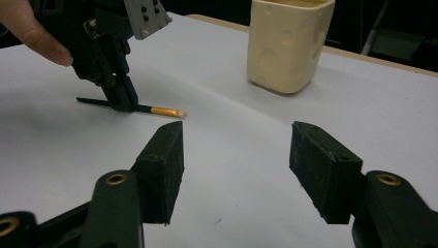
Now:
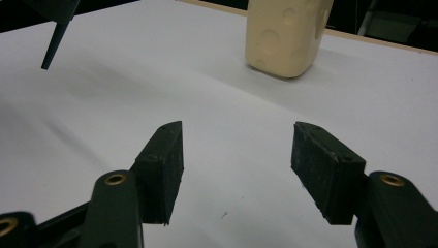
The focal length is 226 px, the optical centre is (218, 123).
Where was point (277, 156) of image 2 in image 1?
[271, 168]
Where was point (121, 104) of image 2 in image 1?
[128, 114]
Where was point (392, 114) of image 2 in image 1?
[384, 131]
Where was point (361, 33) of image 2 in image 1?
[365, 50]
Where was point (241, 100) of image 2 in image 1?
[240, 114]
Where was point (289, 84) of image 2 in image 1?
[288, 99]
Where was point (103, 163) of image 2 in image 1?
[109, 169]
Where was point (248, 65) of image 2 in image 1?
[249, 80]
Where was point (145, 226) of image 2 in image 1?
[145, 226]
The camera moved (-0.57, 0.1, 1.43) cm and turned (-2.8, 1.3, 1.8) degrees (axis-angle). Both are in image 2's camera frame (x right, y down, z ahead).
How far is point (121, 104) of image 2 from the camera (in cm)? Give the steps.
Same point in image 1: (128, 114)
Lens distortion: small
Corrected for the turn = (128, 114) rotated by (2.8, -1.3, -1.8) degrees = (121, 106)
Parallax in y = 106 - 104 = 2 px, too small to triangulate
Depth ≈ 25.2 cm
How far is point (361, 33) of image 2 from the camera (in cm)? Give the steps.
Same point in image 1: (365, 50)
Lens distortion: small
Corrected for the turn = (365, 50) rotated by (2.8, -1.3, -1.8) degrees = (358, 34)
Parallax in x = 358 - 361 = -3 px, too small to triangulate
Depth ≈ 141.5 cm
